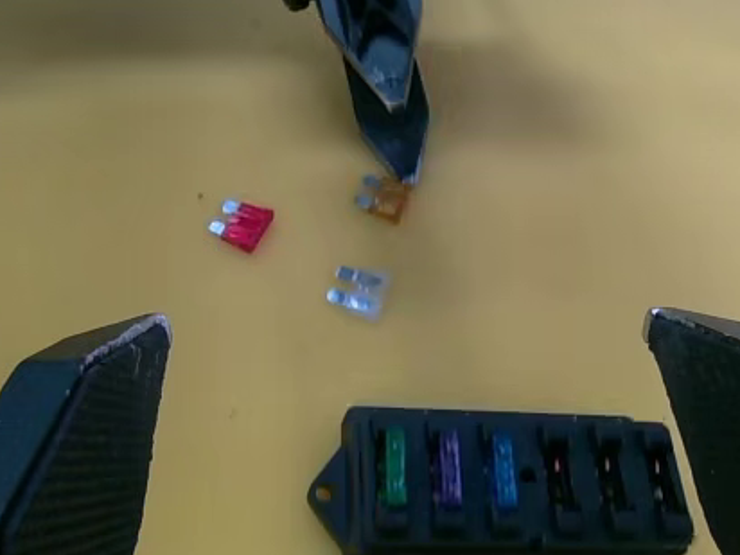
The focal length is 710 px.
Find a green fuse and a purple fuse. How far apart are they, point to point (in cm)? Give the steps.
Green fuse: at (392, 493), depth ~ 17.8 cm
Purple fuse: at (448, 493), depth ~ 17.9 cm
Difference in the image plane ~ 1.4 cm
Depth difference = 17.9 - 17.8 = 0.1 cm
Straight-line distance = sqrt(difference in the image plane**2 + depth difference**2) = sqrt(1.4**2 + 0.1**2) = 1.4 cm
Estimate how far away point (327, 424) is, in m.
0.22
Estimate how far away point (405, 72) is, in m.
0.24
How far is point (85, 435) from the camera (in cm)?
7.1
